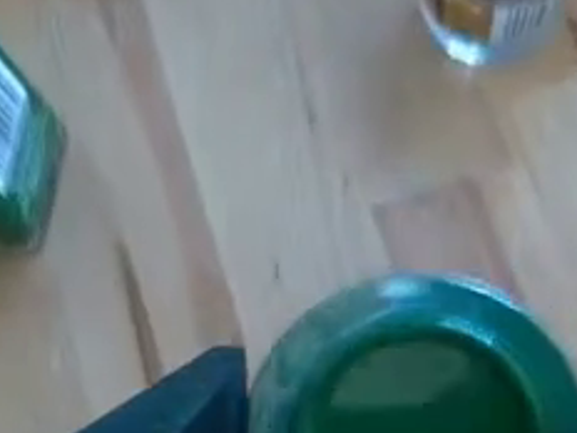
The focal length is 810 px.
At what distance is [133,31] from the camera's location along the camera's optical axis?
0.255 metres

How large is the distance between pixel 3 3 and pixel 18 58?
0.071ft

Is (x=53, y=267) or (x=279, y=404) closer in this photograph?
(x=279, y=404)

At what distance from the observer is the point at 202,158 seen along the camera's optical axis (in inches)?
9.30

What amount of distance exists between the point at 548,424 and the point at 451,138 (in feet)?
0.465

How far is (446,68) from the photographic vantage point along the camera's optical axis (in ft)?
0.778

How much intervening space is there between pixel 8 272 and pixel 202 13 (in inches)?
3.79

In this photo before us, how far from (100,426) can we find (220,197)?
15.2 centimetres

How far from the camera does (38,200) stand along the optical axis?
224 millimetres

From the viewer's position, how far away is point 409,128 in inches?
9.12

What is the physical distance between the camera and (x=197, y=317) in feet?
0.719

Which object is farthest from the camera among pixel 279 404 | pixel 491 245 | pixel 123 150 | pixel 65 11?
pixel 65 11

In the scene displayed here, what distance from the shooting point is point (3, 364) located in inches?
8.71

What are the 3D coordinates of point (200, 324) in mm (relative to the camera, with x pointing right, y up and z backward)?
(-23, -29, -218)

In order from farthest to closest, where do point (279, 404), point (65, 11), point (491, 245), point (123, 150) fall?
point (65, 11), point (123, 150), point (491, 245), point (279, 404)

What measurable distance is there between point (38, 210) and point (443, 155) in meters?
0.113

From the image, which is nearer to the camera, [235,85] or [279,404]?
[279,404]

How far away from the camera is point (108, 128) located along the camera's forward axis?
0.243m

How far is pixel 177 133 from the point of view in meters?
0.240

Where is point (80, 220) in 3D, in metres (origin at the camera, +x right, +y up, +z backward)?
(-0.058, -0.001, -0.234)

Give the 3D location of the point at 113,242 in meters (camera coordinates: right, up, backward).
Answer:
(-0.048, -0.007, -0.230)

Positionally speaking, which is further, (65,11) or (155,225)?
(65,11)

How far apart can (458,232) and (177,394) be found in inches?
5.65
